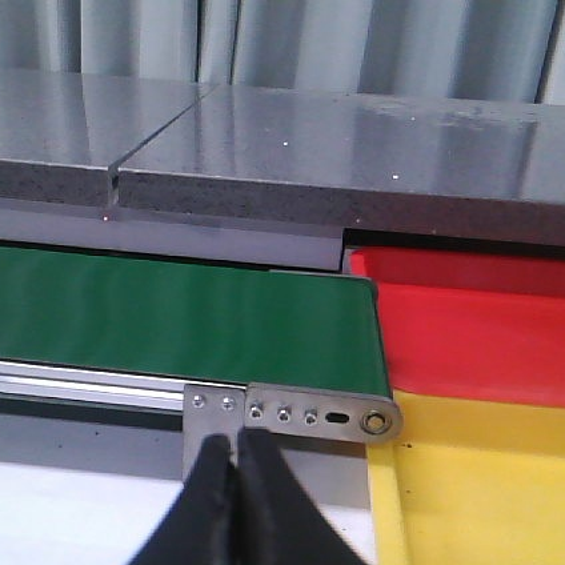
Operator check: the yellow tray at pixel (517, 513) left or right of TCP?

right

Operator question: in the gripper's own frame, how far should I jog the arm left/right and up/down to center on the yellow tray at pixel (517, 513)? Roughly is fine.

right by 6 inches, down by 6 inches

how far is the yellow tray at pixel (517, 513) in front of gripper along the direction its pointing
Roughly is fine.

8 inches

